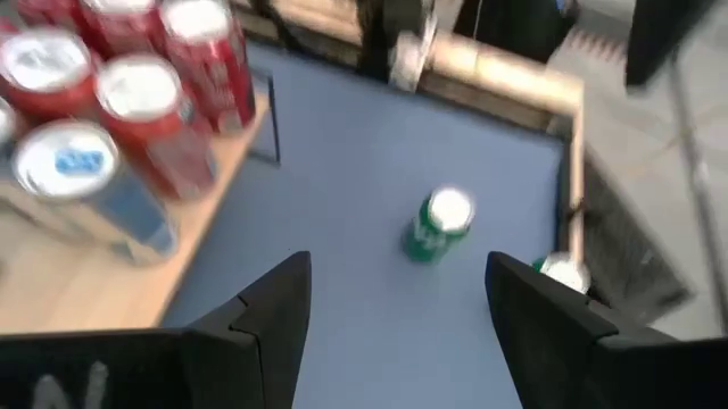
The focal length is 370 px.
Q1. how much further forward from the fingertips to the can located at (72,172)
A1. 111 mm

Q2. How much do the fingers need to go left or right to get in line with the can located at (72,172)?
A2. Left 184 mm

